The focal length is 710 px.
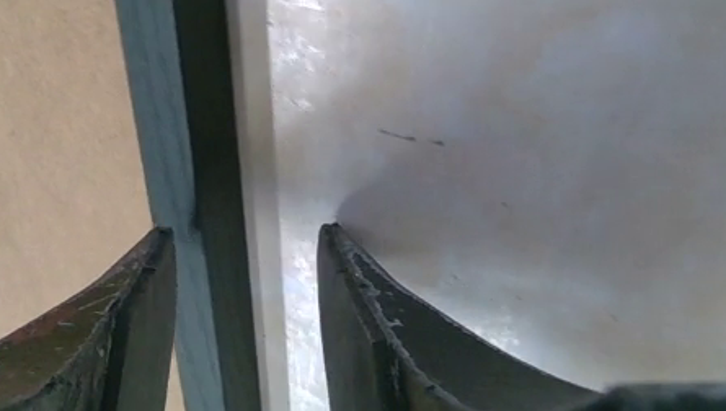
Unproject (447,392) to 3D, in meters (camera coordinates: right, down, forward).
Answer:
(0.008, 0.018, 0.070)

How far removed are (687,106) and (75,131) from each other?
0.435 ft

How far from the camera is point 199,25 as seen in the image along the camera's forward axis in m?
0.13

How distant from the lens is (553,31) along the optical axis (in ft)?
0.34

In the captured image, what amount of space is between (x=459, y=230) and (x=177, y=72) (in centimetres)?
6.0

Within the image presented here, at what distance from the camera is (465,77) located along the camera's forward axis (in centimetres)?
11.5

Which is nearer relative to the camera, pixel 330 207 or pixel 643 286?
pixel 643 286

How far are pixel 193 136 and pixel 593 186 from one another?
73 mm

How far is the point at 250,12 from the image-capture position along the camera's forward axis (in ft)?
0.42

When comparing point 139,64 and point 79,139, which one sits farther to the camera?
point 79,139

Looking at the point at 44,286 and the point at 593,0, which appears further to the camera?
the point at 44,286

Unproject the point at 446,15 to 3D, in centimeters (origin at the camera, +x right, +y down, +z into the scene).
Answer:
(1.3, -3.0, 11.1)

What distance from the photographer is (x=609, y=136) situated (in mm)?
110

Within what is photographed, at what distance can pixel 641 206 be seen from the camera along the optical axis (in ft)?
0.37

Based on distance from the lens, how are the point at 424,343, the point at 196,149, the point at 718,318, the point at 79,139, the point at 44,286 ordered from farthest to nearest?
the point at 44,286, the point at 79,139, the point at 196,149, the point at 718,318, the point at 424,343

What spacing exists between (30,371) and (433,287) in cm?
8.6

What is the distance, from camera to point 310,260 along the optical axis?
15.6cm

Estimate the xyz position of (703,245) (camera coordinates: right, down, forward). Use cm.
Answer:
(5.0, 0.6, 11.2)

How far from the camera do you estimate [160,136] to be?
0.14m

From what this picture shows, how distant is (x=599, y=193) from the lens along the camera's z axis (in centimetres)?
11.5

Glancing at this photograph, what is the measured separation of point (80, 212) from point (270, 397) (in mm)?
72

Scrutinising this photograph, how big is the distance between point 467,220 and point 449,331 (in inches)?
1.55

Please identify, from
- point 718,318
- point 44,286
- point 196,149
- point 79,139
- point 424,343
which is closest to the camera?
point 424,343
